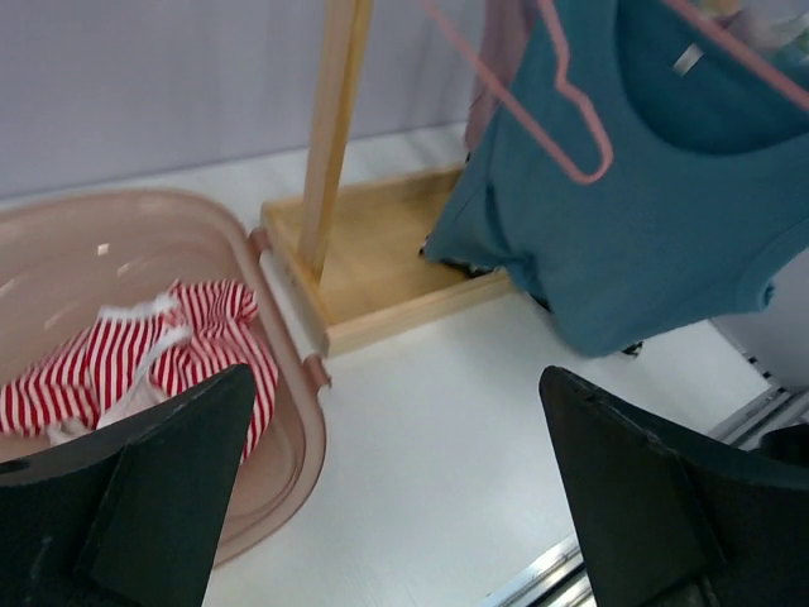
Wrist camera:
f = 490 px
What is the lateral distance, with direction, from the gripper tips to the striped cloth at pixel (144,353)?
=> Left 250 mm
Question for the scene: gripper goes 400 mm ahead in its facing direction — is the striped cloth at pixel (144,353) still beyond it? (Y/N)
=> N
